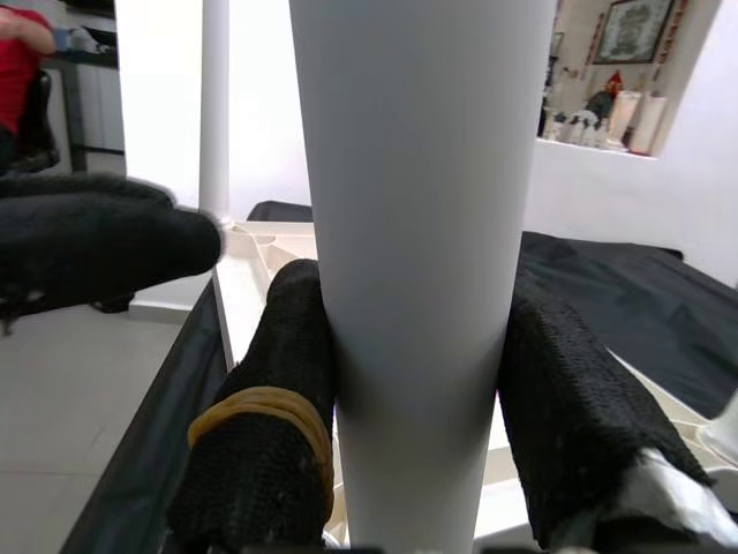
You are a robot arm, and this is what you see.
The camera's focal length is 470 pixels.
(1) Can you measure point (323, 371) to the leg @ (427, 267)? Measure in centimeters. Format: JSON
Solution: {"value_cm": 2.3}
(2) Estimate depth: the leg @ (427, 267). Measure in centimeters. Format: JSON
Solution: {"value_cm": 6.5}
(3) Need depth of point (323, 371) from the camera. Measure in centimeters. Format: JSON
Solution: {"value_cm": 7.1}
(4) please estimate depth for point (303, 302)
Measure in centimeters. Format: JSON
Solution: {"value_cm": 8.0}
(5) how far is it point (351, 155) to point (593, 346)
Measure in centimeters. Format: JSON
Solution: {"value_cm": 4.3}
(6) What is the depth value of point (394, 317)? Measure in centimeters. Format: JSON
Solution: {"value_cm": 6.9}
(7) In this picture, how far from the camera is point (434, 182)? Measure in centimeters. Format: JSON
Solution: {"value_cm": 6.0}
